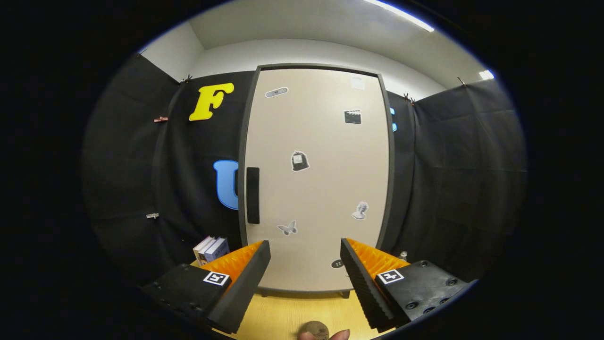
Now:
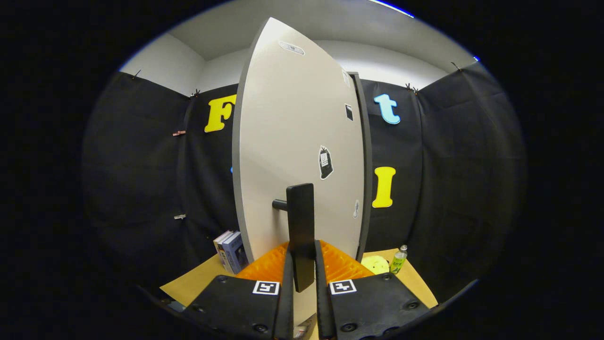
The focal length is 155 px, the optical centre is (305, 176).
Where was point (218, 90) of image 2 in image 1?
[212, 77]
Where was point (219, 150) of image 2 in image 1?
[203, 142]
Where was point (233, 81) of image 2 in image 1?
[228, 70]
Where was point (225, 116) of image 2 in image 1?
[215, 105]
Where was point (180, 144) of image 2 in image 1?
[160, 131]
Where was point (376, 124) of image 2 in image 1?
hidden
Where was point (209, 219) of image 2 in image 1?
[185, 220]
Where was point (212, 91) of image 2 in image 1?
[205, 78]
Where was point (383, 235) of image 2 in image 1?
hidden
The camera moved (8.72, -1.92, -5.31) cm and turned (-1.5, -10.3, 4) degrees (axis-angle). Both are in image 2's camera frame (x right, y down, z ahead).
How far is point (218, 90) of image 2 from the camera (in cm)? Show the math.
Same point in image 1: (212, 77)
Lens distortion: too large to triangulate
Depth ≈ 90.4 cm
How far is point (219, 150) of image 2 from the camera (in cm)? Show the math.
Same point in image 1: (203, 142)
Lens distortion: too large to triangulate
Depth ≈ 91.6 cm
